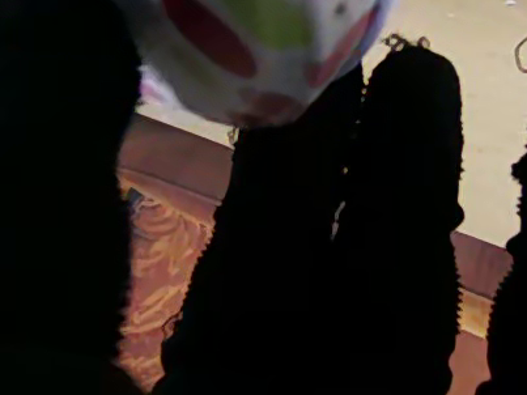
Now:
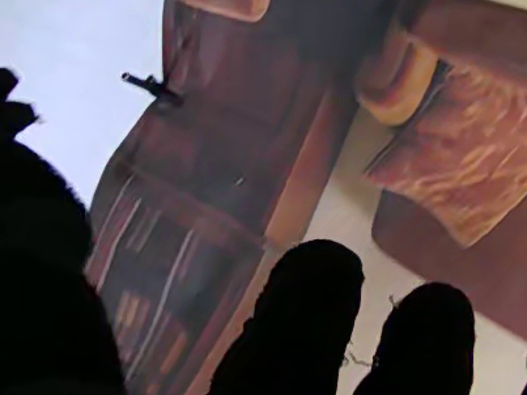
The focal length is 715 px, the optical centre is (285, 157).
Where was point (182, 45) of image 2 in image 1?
out of view
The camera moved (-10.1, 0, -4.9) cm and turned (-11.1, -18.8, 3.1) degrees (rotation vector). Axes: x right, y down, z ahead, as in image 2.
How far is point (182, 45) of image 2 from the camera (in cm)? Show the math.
In image 1: out of view, so can't triangulate
Depth ~ 103.2 cm
